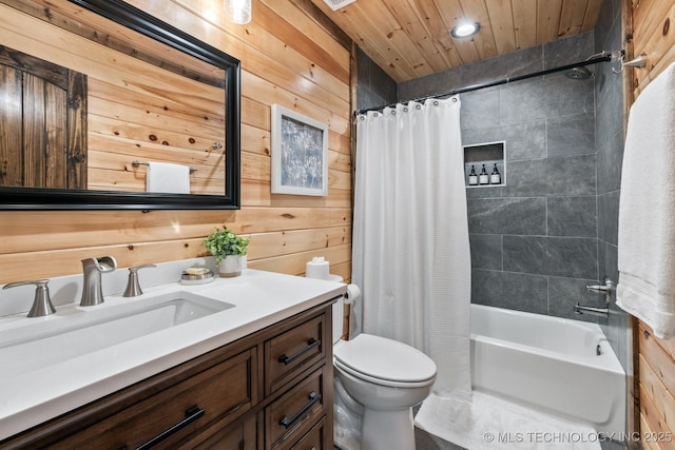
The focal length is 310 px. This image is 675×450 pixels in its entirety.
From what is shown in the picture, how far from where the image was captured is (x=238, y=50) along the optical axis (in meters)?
1.41

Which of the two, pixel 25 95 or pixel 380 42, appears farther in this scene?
pixel 380 42

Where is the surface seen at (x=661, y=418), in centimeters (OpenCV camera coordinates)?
(117, 70, 110)

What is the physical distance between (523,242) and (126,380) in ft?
8.56

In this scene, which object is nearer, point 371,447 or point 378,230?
point 371,447

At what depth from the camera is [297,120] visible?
5.63 feet

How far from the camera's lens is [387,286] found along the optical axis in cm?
210

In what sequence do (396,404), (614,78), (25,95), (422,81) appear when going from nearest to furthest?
(25,95)
(396,404)
(614,78)
(422,81)

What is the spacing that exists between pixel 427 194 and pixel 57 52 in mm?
1772

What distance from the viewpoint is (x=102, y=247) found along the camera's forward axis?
3.18 feet

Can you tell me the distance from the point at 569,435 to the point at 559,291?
39.3 inches

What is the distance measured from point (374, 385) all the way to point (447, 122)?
5.13 feet

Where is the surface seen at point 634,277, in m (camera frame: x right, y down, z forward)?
(0.93, 0.17, 0.96)

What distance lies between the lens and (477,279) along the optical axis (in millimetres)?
2584

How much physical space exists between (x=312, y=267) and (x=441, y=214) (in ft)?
2.86

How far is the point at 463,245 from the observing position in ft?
6.17

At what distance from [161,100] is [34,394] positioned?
986mm

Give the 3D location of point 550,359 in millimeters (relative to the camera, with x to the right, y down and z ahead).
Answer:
(1188, 755, 1706)

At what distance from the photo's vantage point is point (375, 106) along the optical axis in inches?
92.6

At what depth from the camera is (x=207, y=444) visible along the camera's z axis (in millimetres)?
680

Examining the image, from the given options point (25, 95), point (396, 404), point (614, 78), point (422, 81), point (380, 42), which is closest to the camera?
point (25, 95)

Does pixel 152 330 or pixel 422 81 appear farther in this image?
pixel 422 81

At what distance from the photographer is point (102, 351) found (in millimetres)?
591
